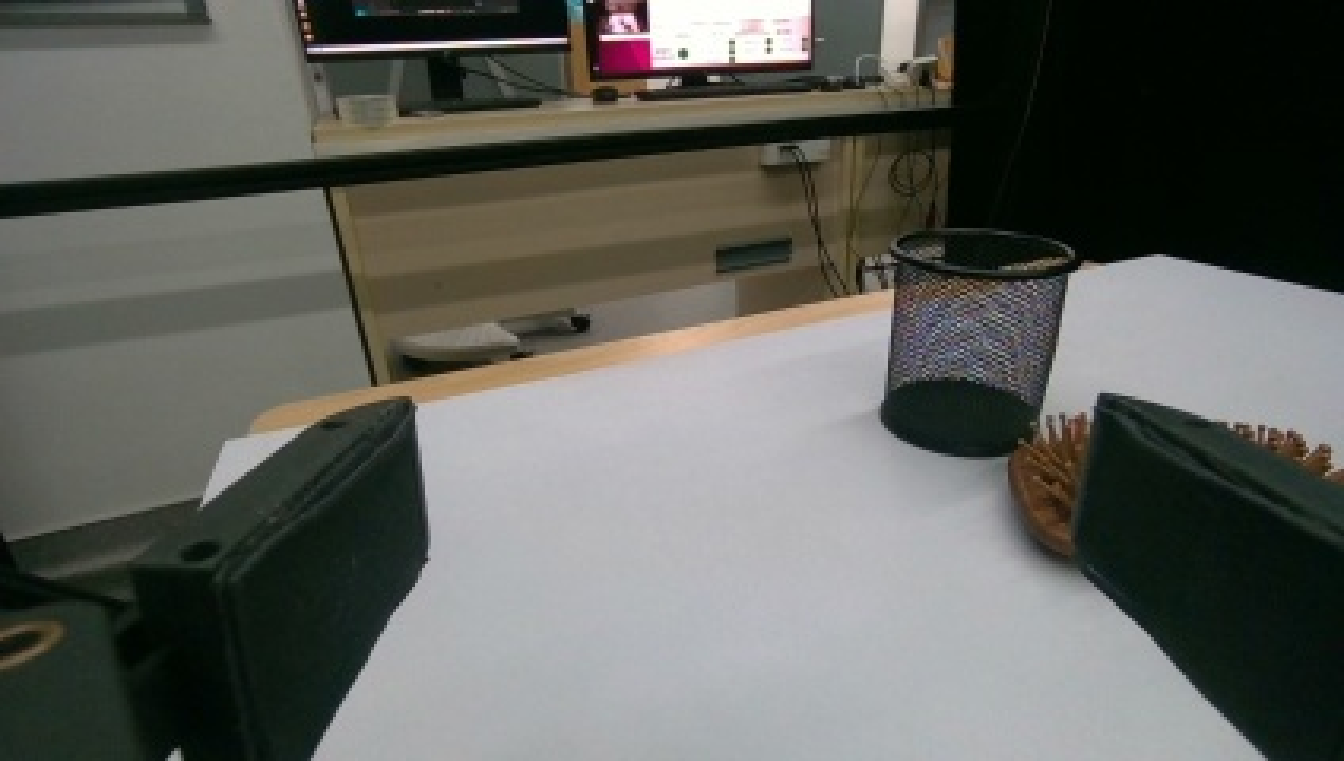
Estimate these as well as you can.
Input: Which side of the photo is the cup seen at x=977, y=277 not on, left or right?
Output: left
Input: Suppose two grippers wait at opposite side edges of the image. Which one, right or left, has the shorter reach to the cup seen at x=977, y=277?
Output: right
Input: Which of the cup seen at x=977, y=277 or the monitor seen at x=689, y=39 could the wrist camera touch with a longer straight move?
Output: the monitor
